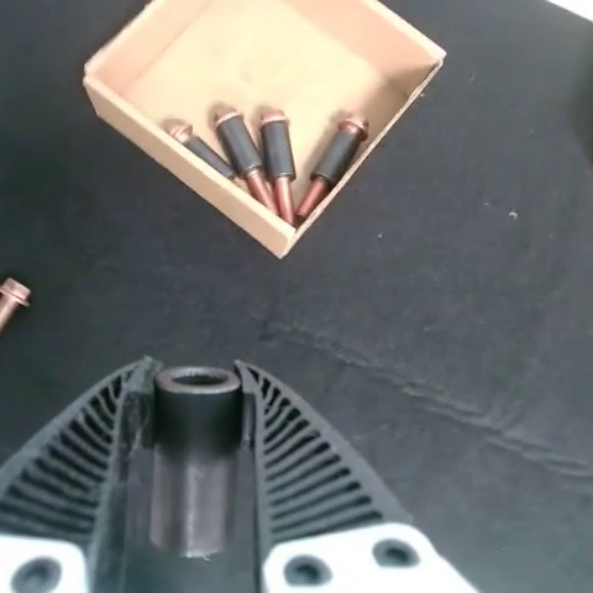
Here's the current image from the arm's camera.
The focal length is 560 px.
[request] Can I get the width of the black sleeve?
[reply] 1.9 cm.
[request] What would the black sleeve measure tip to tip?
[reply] 4.3 cm.
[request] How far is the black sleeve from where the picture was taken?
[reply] 12.5 cm.
